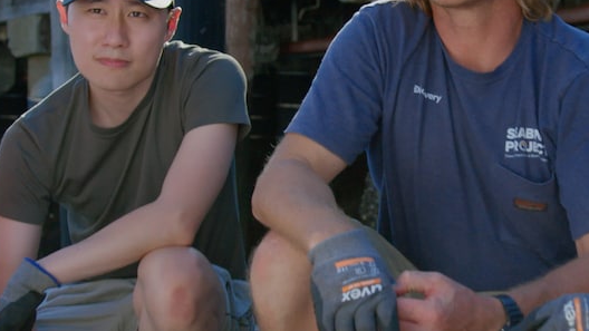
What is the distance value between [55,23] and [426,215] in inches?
140

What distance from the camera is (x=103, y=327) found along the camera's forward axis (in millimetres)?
2455

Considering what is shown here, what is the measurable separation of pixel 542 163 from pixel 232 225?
0.88 meters

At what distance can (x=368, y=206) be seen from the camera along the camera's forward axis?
8.62 metres

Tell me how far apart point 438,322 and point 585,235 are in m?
0.46

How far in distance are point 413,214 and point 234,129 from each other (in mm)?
499

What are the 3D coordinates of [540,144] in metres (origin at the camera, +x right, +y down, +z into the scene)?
(0.54, -0.05, 2.24)

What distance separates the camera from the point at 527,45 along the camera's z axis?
2.34m

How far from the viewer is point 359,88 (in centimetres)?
240

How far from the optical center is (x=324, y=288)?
1.95 m

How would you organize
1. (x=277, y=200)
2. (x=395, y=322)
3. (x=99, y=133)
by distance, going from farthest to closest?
1. (x=99, y=133)
2. (x=277, y=200)
3. (x=395, y=322)

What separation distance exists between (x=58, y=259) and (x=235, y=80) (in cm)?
60

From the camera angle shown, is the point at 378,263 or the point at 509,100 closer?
the point at 378,263

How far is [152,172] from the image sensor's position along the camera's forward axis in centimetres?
261

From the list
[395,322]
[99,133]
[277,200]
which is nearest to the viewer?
[395,322]

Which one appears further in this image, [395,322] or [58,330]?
[58,330]

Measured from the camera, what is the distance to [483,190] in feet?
7.56

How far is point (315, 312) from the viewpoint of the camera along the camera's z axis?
2.06m

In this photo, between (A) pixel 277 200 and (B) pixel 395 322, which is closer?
(B) pixel 395 322

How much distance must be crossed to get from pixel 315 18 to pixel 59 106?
750 cm

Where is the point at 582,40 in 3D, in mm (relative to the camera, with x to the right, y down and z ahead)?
(653, -283, 2301)

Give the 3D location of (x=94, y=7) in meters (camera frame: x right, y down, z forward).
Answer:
(-0.48, -0.38, 2.57)

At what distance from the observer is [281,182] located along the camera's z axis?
226cm
